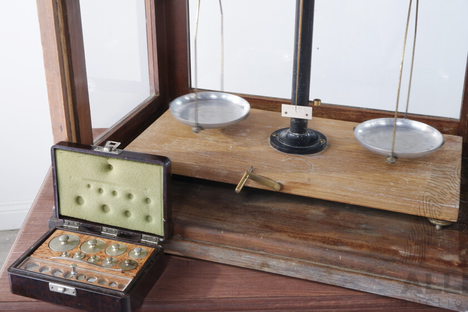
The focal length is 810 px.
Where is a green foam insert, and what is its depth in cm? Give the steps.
Location: (110, 191)
Edges: (57, 173), (162, 207)
Size in pixels = sqrt((162 - 57)^2 + (207 - 173)^2) = 110 px
Physical size: about 12.0 cm
Distance = focal length * physical size / size in pixels = 810 * 12.0 / 110 = 88.4 cm
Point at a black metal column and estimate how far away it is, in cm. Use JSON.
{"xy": [300, 78], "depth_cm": 96.2}
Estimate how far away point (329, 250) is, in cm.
85.8
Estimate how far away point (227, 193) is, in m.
0.964
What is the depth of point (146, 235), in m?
0.881
